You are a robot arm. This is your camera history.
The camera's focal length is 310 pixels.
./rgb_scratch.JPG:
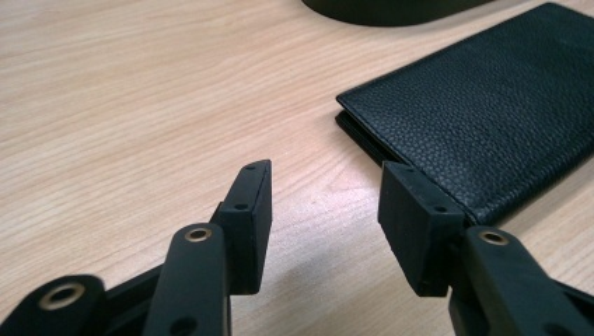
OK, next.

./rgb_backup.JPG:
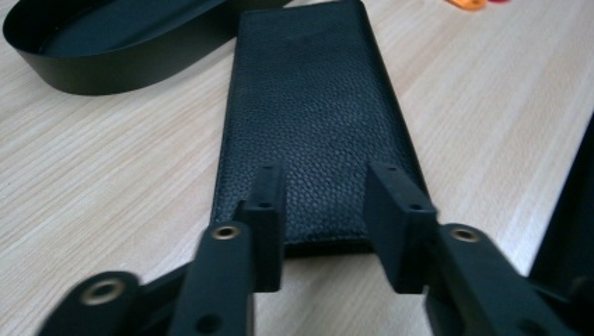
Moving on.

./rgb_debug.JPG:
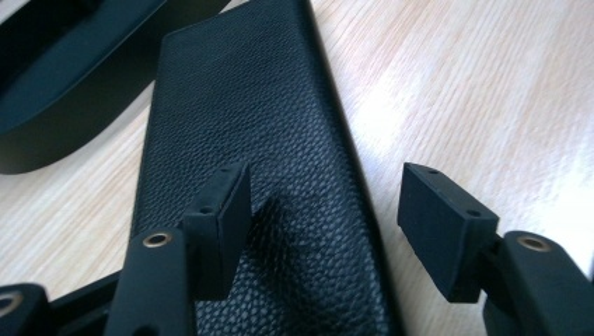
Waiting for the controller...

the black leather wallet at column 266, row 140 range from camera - 11.3 cm
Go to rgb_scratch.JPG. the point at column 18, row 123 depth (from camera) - 17.9 cm
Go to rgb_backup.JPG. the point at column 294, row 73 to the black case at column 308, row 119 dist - 4.0 cm
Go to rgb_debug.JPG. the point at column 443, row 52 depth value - 14.7 cm
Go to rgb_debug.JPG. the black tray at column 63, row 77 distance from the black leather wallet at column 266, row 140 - 21.9 cm
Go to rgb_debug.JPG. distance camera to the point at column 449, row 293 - 7.0 cm
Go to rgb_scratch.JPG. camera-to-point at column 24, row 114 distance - 18.4 cm
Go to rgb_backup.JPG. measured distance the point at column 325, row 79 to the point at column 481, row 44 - 12.5 cm
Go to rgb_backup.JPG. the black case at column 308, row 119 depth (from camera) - 16.3 cm
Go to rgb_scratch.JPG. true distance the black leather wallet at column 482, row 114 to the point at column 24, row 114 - 26.3 cm
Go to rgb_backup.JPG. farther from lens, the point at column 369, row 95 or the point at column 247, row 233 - the point at column 369, row 95
